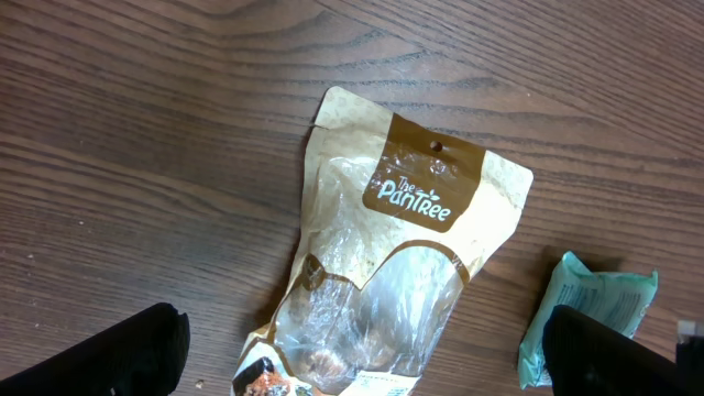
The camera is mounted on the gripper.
The white label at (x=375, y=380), when compared with the teal-green plastic packet in the photo, sits on the left.
To reach the bag at (x=414, y=197), the teal-green plastic packet would have to move horizontally in the image, toward the left.
The bag at (x=414, y=197) is the target; the vertical direction the white label needs to travel in the image is up.
